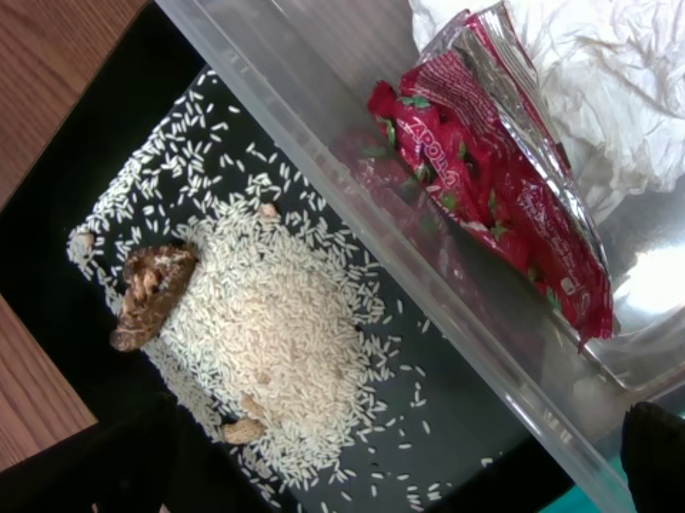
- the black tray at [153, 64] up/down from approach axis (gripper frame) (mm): up: 58
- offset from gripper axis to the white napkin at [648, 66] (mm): right: 87, then up: 62
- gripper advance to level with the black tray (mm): 173
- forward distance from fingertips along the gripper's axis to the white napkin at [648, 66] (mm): 104
